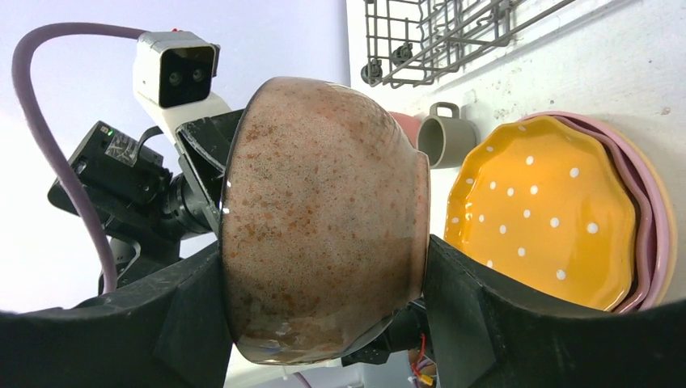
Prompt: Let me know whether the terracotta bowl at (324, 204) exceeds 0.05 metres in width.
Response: yes

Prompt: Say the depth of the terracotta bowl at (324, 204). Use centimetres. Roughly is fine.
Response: about 11 centimetres

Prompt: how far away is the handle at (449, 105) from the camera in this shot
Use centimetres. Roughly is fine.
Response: about 44 centimetres

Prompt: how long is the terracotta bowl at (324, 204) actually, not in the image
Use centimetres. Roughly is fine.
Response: about 10 centimetres

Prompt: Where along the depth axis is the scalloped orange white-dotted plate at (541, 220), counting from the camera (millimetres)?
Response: about 288 millimetres

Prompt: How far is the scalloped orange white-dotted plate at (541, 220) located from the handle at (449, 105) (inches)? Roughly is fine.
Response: about 8 inches

